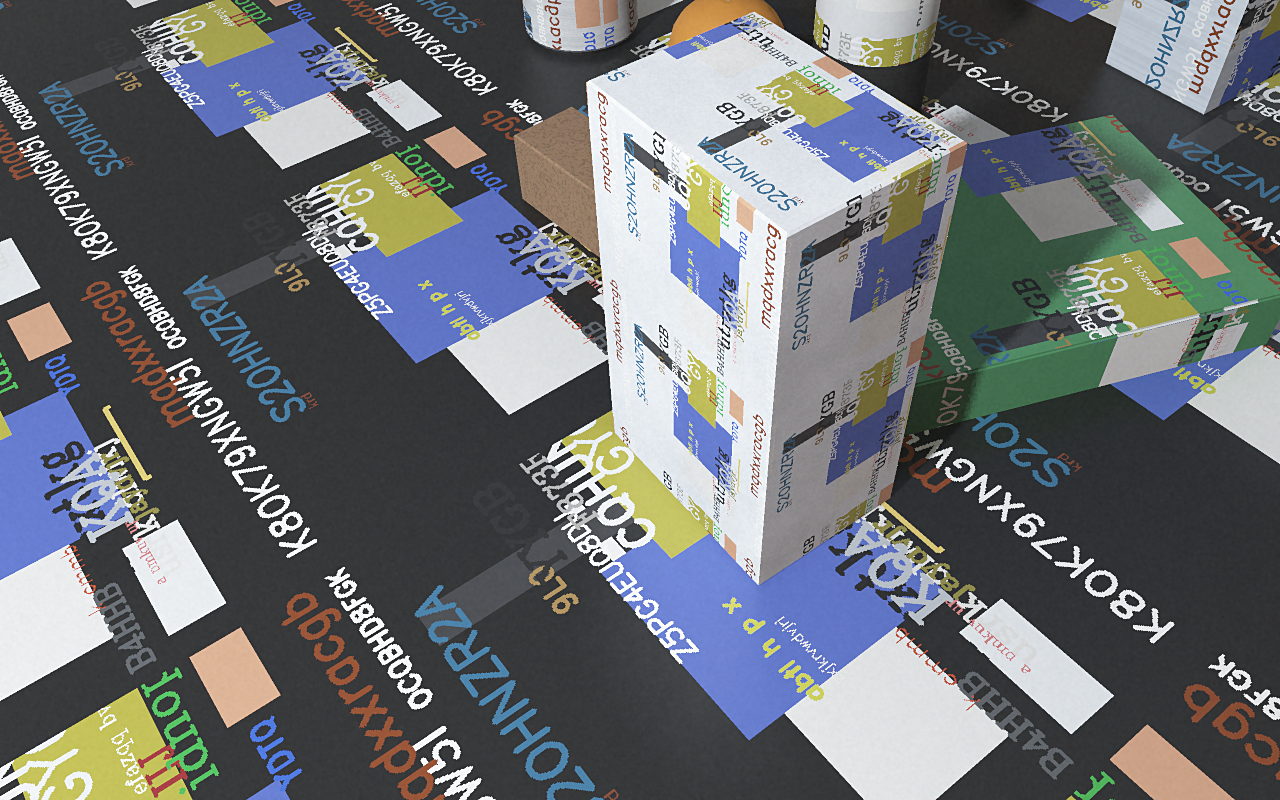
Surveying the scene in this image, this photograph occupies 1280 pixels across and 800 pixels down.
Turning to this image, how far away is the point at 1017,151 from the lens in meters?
0.512

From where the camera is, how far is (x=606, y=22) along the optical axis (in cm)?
62.2

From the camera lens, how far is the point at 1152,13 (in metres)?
0.574

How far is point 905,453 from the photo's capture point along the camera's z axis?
433 mm

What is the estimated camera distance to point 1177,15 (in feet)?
1.846

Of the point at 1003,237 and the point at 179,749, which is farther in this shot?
the point at 1003,237

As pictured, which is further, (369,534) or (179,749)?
(369,534)

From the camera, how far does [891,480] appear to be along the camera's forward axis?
1.341 ft

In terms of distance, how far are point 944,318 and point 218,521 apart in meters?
0.292

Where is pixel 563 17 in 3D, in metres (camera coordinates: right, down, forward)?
(-0.042, -0.212, 0.616)

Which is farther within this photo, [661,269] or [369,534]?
[369,534]

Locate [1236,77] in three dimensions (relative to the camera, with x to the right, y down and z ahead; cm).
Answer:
(30.7, -16.6, 57.1)

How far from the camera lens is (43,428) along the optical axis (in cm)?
45.8

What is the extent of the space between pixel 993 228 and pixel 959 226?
0.047ft

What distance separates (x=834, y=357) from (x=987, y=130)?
11.91 inches

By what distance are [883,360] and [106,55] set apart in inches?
20.96

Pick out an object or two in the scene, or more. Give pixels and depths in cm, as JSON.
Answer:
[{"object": "box", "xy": [766, 279], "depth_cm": 29.4}]

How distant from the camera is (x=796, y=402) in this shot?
33.1 cm
